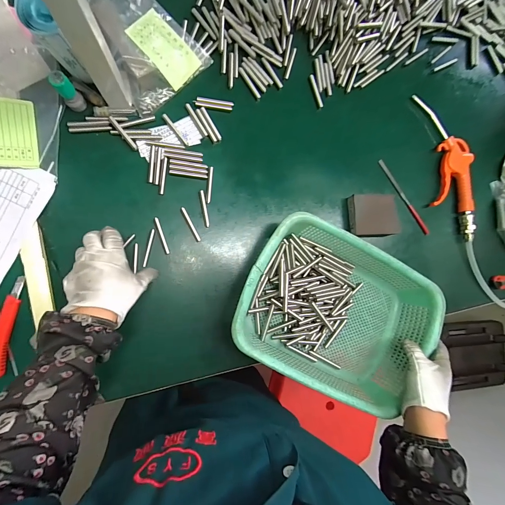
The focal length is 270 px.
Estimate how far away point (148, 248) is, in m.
0.406
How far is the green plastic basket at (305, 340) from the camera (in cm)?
41.0
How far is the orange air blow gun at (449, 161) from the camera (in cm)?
49.5
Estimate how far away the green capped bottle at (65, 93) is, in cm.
37.1
